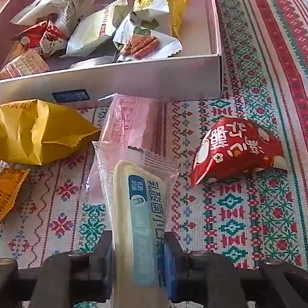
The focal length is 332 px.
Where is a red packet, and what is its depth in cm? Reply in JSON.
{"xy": [234, 152], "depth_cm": 19.6}
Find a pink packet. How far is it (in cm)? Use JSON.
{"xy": [129, 119], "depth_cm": 23.3}
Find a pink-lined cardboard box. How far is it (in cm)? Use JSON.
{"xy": [96, 81], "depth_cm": 25.4}
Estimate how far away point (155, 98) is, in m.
0.27
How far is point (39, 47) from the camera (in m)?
0.32
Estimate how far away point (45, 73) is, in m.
0.25
